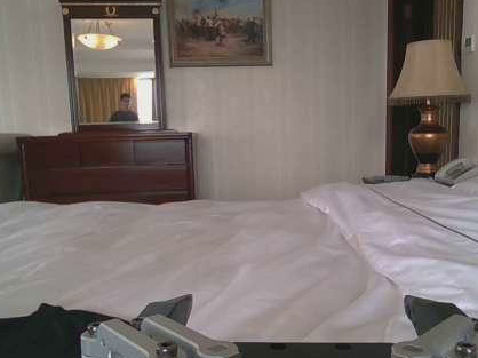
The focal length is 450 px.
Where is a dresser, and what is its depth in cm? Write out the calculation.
Position in the image: (86, 166)
Opposite edges: (21, 166), (192, 166)
Size in the image = 192 - 21 = 171 px
Real size: about 115.3 cm
Depth = focal length * real size / size in the image = 450 * 115.3 / 171 = 303.4 cm
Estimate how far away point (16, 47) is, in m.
3.327
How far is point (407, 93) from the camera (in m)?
2.366
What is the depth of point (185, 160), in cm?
313.4
